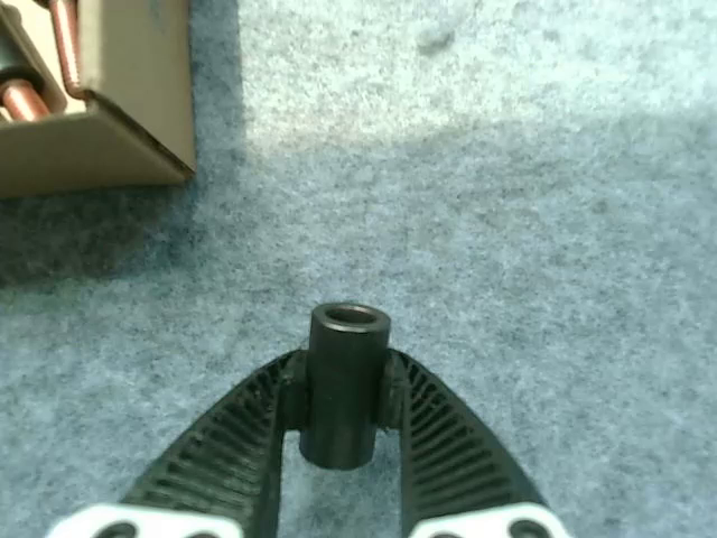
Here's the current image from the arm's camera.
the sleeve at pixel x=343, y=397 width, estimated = 0.02 m
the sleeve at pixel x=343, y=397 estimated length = 0.04 m
